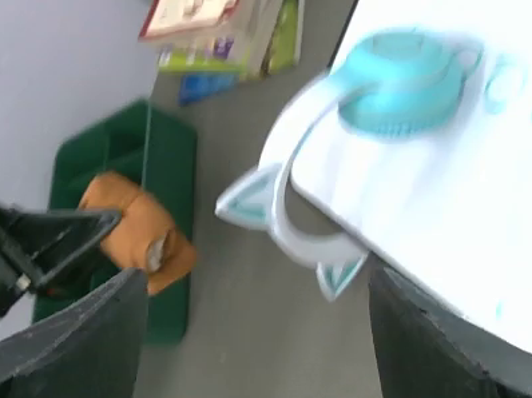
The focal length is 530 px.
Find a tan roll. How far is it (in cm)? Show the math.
Position in the image: (131, 233)
Endpoints: (88, 184), (181, 277)
Size in the image = sqrt((181 - 88)**2 + (277 - 184)**2) = 132 px
Physical size ~ 11.5 cm
Distance from the camera = focal length * physical size / size in the image = 530 * 11.5 / 132 = 46.2 cm
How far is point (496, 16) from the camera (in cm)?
36.4
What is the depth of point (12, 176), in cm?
76.4
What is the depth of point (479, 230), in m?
0.359
